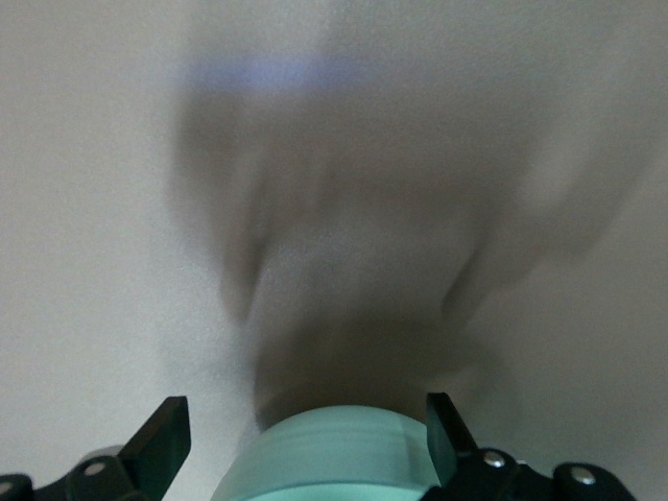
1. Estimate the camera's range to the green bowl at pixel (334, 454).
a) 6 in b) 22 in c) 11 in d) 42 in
a
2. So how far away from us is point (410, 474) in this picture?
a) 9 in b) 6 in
b
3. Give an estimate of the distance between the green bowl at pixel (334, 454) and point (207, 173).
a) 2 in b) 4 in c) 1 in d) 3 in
b
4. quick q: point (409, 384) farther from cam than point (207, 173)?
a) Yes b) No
a
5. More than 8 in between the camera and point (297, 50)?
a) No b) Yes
a
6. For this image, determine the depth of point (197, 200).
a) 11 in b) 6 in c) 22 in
b
